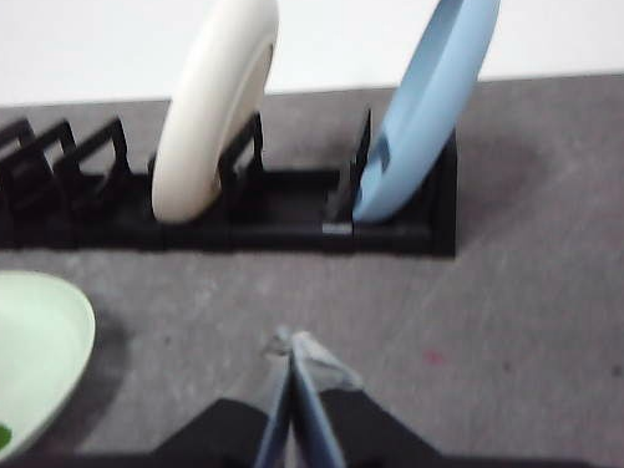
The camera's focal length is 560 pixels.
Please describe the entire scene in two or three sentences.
A black slotted rack stands on a dark grey surface and holds a cream dish and a light blue dish upright. A pale green dish is partly visible at the left edge. The gripper's dark fingers extend into view from the bottom, and the background behind the surface is white.
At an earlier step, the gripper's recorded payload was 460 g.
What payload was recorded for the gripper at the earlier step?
460 g
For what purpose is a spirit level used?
A spirit level is used to check whether a surface is horizontal or vertical.
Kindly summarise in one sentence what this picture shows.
The picture shows a gripper facing a black rack that holds two upright dishes, with a third dish lying on the surface to the left.
am i right that the surface at <401, 1> is further from camera than the rack at <197, 215>
Yep.
Depth ordering question: the surface at <71, 34> in front of the surface at <95, 148> relative to the camera?
Nope.
What is the depth value of the surface at <302, 191>? I need it in cm.
51.0 cm.
At what distance from the camera does the surface at <59, 314> appear? I need it in cm.
36.0 cm.
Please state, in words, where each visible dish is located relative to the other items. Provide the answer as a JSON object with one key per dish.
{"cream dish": "in the black rack, to the left of the light blue dish", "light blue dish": "in the black rack, to the right of the cream dish", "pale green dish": "on the grey surface, in front of the left part of the rack"}
